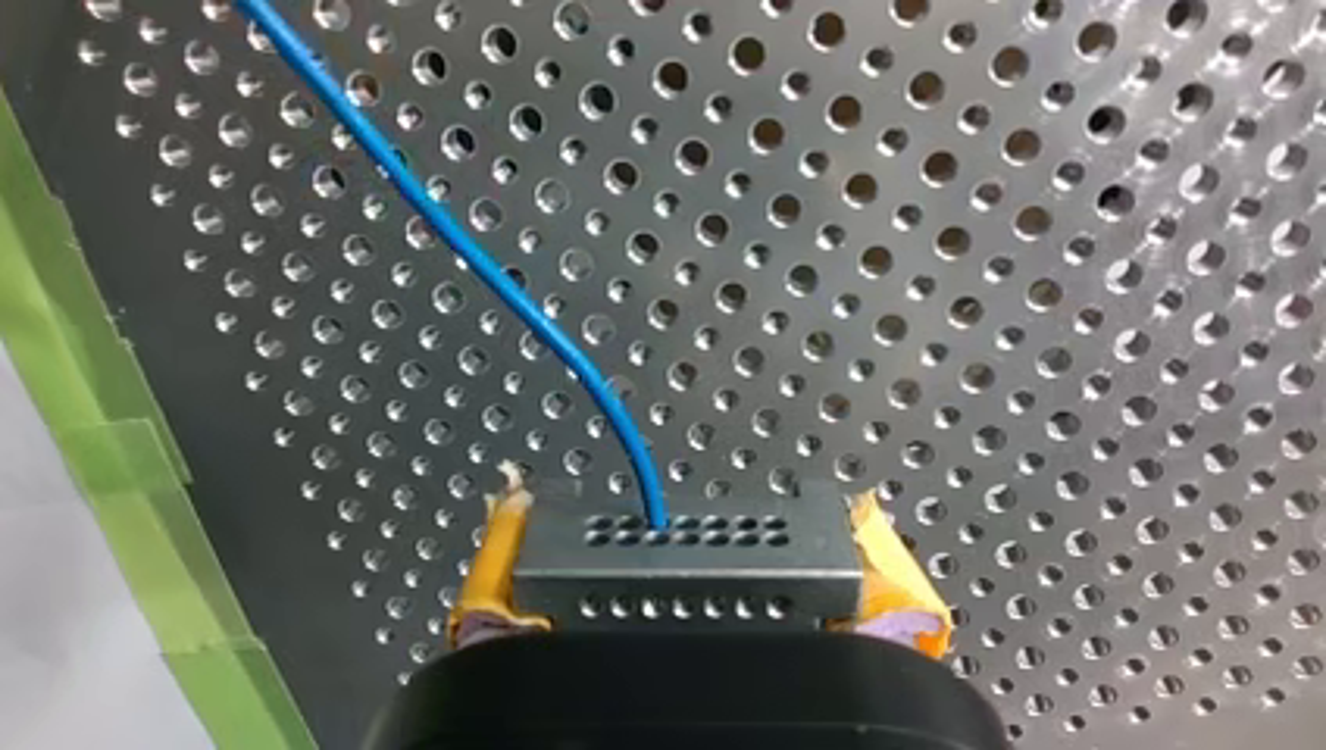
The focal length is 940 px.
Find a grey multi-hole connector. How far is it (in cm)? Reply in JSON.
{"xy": [749, 567], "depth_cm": 10.4}
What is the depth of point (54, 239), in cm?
28.2
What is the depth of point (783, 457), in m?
0.28
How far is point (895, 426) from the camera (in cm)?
27.5
